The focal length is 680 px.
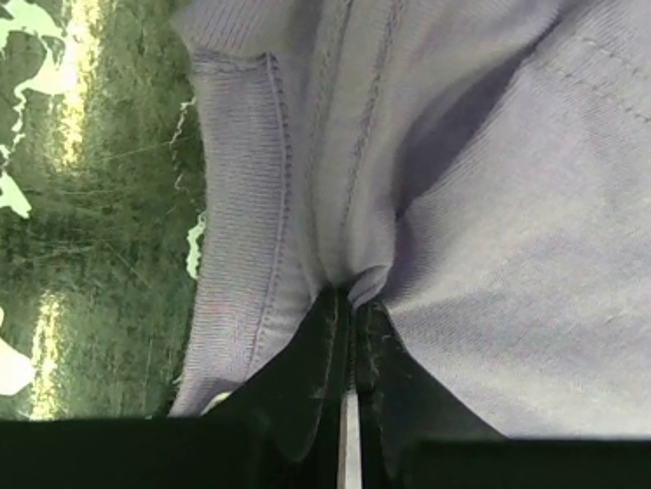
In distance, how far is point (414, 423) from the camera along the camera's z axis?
0.261 ft

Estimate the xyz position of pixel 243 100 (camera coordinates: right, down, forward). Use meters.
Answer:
(-0.014, -0.025, 0.118)

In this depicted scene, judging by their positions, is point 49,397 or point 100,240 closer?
point 100,240

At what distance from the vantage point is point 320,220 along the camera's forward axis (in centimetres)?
12.7

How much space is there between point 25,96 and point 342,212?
0.060 metres

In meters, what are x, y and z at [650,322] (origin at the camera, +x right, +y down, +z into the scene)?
(0.073, 0.018, 0.150)

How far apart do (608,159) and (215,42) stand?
72 millimetres

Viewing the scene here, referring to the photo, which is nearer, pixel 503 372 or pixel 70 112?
pixel 70 112

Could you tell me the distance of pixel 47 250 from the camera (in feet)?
0.466

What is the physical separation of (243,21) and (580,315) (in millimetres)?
96

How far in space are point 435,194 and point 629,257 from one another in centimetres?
4.6

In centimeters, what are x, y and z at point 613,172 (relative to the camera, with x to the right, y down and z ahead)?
(5.4, -1.3, 12.3)

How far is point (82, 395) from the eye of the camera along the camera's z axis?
169 millimetres

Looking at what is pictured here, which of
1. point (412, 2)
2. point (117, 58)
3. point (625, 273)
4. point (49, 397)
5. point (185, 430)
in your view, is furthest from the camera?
point (49, 397)

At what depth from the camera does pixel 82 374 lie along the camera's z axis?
0.165 m

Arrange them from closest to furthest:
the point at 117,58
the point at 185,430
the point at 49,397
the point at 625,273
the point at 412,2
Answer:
the point at 185,430
the point at 412,2
the point at 117,58
the point at 625,273
the point at 49,397

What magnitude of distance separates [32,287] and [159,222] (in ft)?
0.109

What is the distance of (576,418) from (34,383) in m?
0.133

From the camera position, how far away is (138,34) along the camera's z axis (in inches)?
4.55

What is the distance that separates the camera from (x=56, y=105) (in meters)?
0.123

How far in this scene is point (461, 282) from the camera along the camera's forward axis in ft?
0.460

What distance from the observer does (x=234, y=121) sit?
0.121 m
